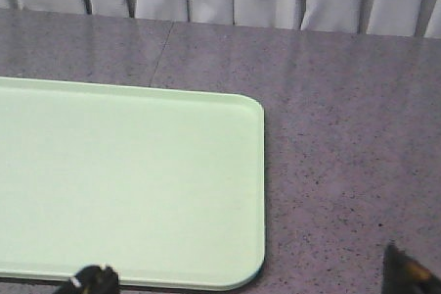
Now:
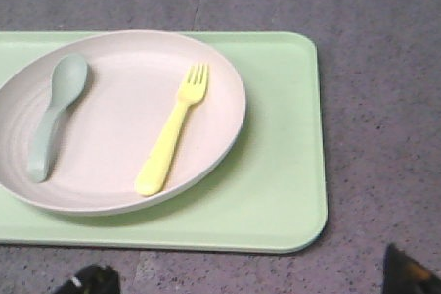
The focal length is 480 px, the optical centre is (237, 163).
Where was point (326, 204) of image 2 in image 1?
[264, 247]
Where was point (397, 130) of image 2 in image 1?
[334, 186]
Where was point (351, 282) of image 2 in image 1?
out of view
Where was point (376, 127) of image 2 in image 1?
[315, 182]
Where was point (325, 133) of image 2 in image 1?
[267, 185]
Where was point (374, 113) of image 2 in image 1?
[313, 169]
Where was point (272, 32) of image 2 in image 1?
[224, 94]
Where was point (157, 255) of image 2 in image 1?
hidden
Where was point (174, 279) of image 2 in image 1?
out of view
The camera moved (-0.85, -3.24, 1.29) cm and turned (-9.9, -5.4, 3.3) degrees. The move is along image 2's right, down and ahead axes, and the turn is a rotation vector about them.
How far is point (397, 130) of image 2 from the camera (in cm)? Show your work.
Same point in image 1: (334, 186)
Lens distortion: small
With the camera's turn undone = (334, 186) rotated by (9.9, 5.4, -3.3) degrees = (382, 95)
Disparity in y = 95 − 130 = -35 px
Pixels from centre = 95 − 163 = -68 px
Depth = (focal length × move down − pixels from centre × move ahead) ÷ disparity = (480 × (-3.24) − (-68) × 1.29) ÷ (-35) = (-1555.2 − (-87.72)) ÷ (-35) = -1467.48 ÷ (-35) = 41.9 cm
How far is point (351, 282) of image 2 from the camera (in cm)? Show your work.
Same point in image 1: out of view, so can't triangulate
Depth ≈ 32.4 cm
